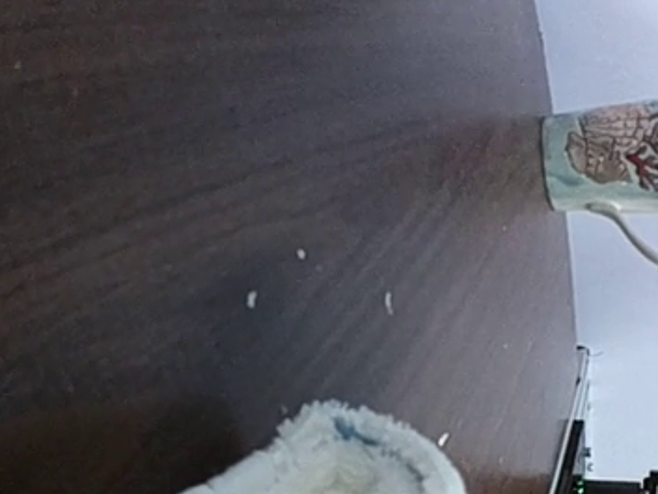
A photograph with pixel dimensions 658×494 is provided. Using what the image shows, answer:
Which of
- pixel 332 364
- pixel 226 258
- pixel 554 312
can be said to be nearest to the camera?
pixel 226 258

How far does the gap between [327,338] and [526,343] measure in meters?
0.240

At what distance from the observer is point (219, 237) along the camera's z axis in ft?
0.388

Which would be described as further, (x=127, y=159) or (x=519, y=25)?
(x=519, y=25)

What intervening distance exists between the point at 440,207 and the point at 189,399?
0.145 metres

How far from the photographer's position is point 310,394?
14.2cm

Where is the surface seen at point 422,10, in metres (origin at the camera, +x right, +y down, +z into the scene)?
(0.035, -0.092, 0.231)

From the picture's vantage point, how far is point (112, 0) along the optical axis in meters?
0.096

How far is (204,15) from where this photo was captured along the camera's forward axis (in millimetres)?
117

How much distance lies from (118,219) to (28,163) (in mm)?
19

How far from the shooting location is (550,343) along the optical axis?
0.434 meters

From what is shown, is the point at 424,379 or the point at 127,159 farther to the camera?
the point at 424,379

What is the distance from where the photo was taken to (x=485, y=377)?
0.892ft

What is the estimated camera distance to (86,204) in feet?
0.297

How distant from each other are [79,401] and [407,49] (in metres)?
0.169

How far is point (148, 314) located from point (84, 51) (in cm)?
4.4

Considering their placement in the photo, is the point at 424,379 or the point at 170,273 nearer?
the point at 170,273

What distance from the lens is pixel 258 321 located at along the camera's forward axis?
0.416ft

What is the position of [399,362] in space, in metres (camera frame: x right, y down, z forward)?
(0.022, 0.035, 0.188)

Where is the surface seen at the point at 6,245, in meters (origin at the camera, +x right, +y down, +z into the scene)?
(-0.043, -0.001, 0.077)

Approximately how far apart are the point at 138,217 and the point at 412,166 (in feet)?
0.411

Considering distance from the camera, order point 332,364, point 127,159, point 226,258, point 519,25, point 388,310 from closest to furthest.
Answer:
point 127,159 → point 226,258 → point 332,364 → point 388,310 → point 519,25

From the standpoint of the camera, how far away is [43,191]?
84 millimetres
